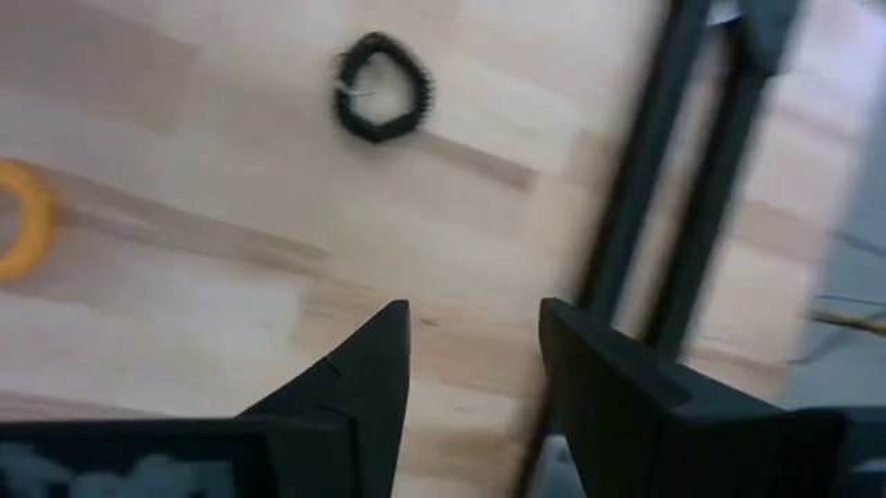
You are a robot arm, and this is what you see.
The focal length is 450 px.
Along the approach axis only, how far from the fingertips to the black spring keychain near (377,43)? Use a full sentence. To be level with the black spring keychain near (377,43), the gripper must still advance 15.0 centimeters.
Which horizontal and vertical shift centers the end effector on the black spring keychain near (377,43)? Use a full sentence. To aim the arm at the black spring keychain near (377,43), jog it 4.3 centimeters to the left and 7.1 centimeters up.
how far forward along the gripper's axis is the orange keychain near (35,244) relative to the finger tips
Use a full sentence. Depth-wise, along the approach, the orange keychain near (35,244) lies in front of the fingers by 8.8 centimeters.
